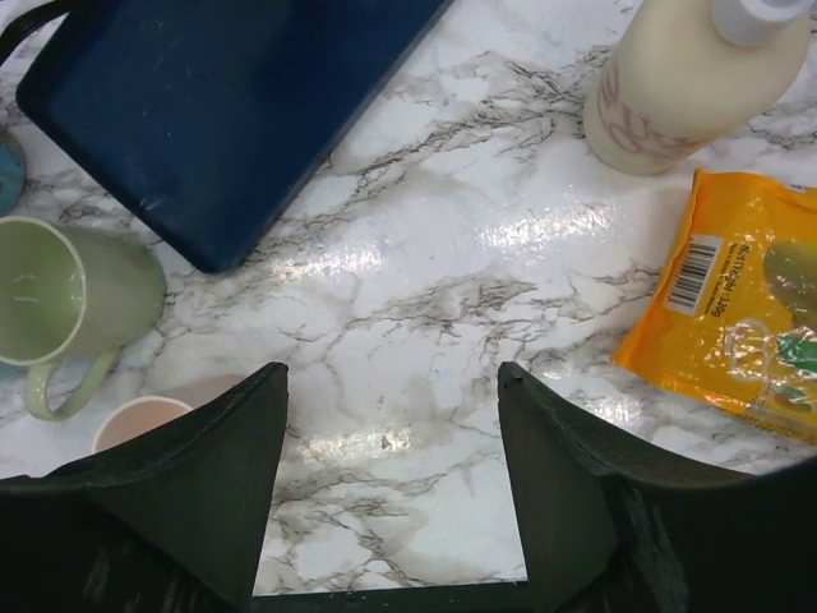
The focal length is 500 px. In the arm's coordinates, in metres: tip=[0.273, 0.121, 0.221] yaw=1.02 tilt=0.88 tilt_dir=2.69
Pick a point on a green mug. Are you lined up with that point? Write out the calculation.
Green mug: pixel (83, 290)
Spot straight below the gripper: (438, 338)
Error right in the image ≈ -0.199 m
Error up in the image ≈ 0.032 m
Image right, in the arm's axes = (cos(yaw), sin(yaw)) = (cos(1.02), sin(1.02)) = (0.523, 0.852)
Image up, in the arm's axes = (-sin(yaw), cos(yaw)) = (-0.852, 0.523)
Move = error right × image right + error up × image up = -0.199 × (0.523, 0.852) + 0.032 × (-0.852, 0.523) = (-0.131, -0.153) m
New position = tip + move = (0.273, 0.121) + (-0.131, -0.153) = (0.142, -0.032) m
Length of the move = √((-0.131)² + (-0.153)²) = 0.201 m
Lined up (within 0.02 m)? 0.201 ≥ 0.02, so no
